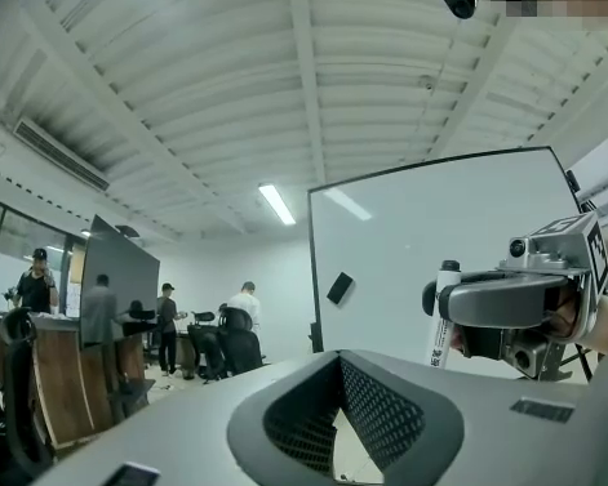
> what is distance of the point at x=327, y=194 to the camera
Answer in centimetres.
Close to 83.3cm.
> Measure how much further back the point at x=296, y=303 is relative to the point at x=479, y=240. Answer in centimetres.
Just about 308.8cm.
> From where this photo was taken, how far away is the point at x=511, y=174 in centimetres?
The point at x=511, y=174 sits about 48.5cm away.
> Depth difference? the point at x=369, y=154 vs. the point at x=291, y=116. Answer in centimetres.
Around 51.8cm, I think.
> camera to the point at x=498, y=255 distance pls
Answer in centimetres.
Roughly 46.6cm from the viewpoint.
> I'd like to know the distance between the point at x=511, y=174 and the point at x=369, y=154. Answer in centimetres.
202.4cm
> Q: distance between the point at x=327, y=194 and the point at x=479, y=240 in centimetres?
I get 63.2cm.
